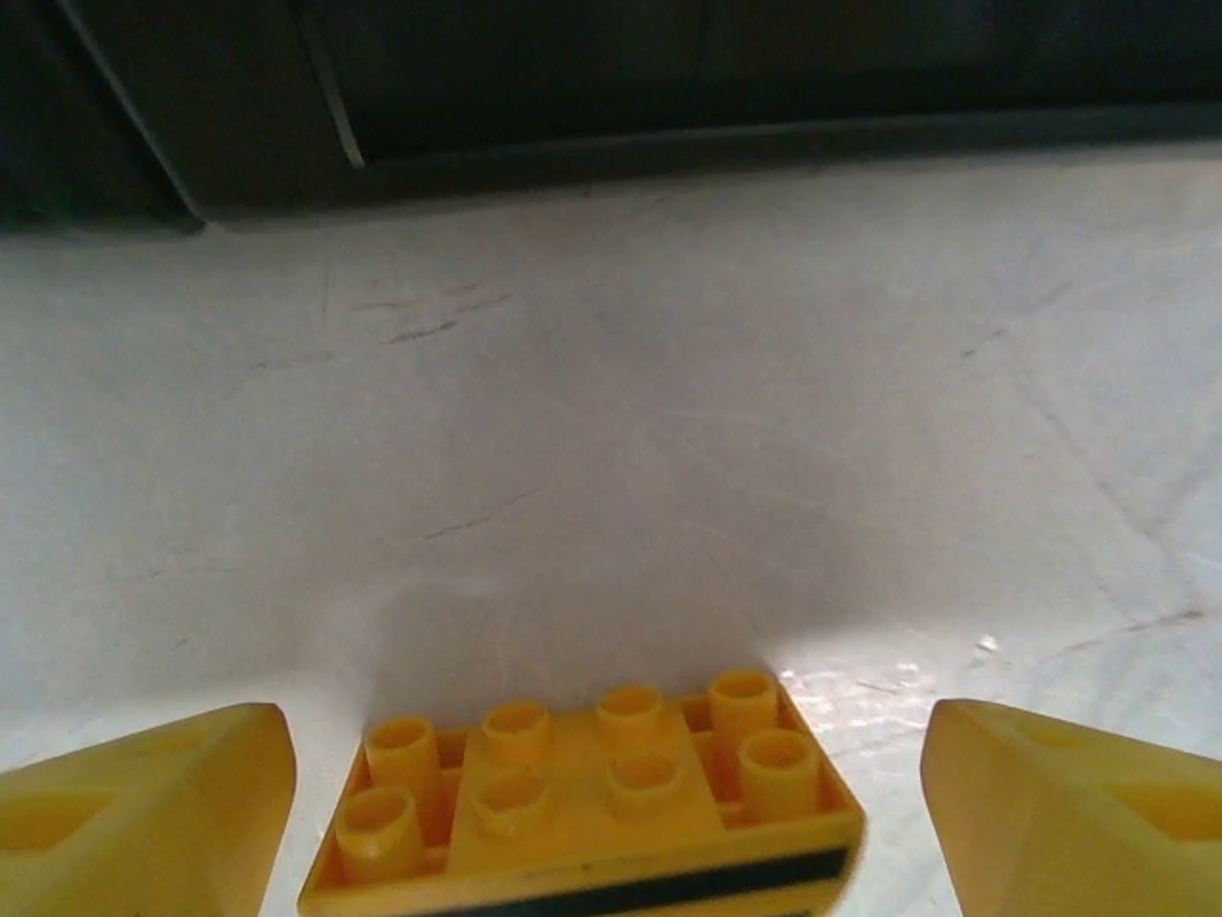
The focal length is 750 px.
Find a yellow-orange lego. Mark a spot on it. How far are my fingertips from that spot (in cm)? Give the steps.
Where the fingertips would meet: at (606, 744), depth ≈ 9.3 cm
Yellow-orange lego: at (642, 803), depth ≈ 8.5 cm
Forward = object depth - fingertip depth = 8.5 - 9.3 = -0.8 cm
Right of the fingertips ≈ 0.4 cm
Down from the fingertips ≈ 0.4 cm
Total distance = √(forward² + right² + down²) = √((-0.8)² + 0.4² + 0.4²) = 1.0 cm
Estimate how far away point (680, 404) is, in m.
0.104
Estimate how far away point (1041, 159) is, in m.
0.102
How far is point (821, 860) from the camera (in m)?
0.084
